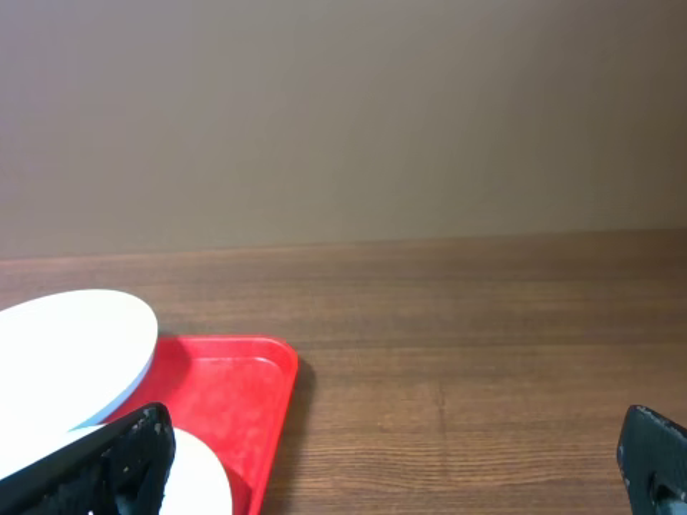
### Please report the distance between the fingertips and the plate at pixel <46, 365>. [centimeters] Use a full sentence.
From the end effector fingertips to the plate at pixel <46, 365> it is 41.5 centimeters.

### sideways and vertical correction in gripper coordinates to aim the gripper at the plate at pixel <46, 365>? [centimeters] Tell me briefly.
The gripper should go 29.4 centimeters left and 17.2 centimeters down.

